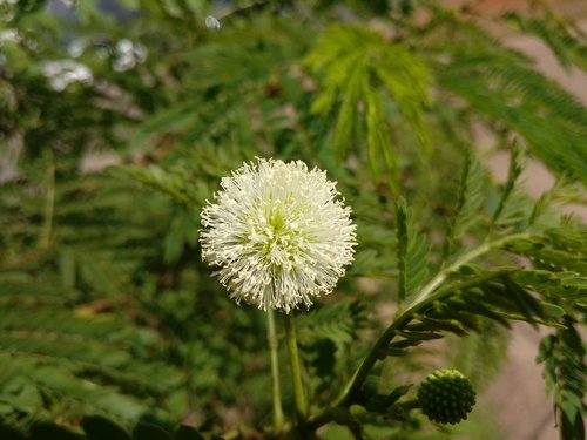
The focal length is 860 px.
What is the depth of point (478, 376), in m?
0.185
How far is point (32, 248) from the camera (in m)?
0.185
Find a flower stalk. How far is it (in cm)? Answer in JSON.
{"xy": [274, 370], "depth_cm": 13.4}
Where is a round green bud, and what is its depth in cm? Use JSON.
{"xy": [446, 397], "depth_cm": 10.9}
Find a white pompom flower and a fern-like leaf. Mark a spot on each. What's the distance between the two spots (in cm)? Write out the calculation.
White pompom flower: pixel (277, 234), depth ≈ 11.7 cm
Fern-like leaf: pixel (410, 252), depth ≈ 11.3 cm
Gap across the image ≈ 1.8 cm
Depth gap = 11.7 - 11.3 = 0.4 cm
Straight-line distance = √(gap across the image² + depth gap²) = √(1.8² + 0.4²) = 1.8 cm
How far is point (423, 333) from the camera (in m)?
0.102
